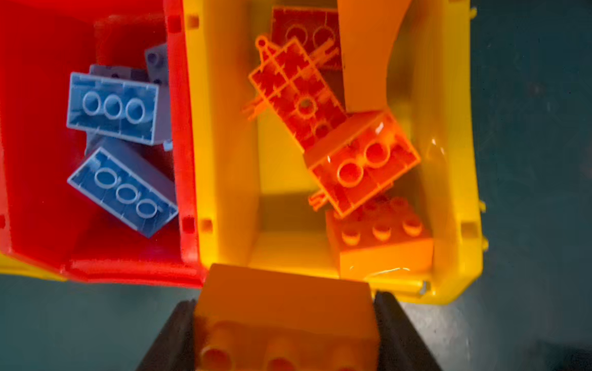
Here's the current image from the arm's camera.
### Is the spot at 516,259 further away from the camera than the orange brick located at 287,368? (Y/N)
Y.

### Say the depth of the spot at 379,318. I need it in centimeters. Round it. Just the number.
9

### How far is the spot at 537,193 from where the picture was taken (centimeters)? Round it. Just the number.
22

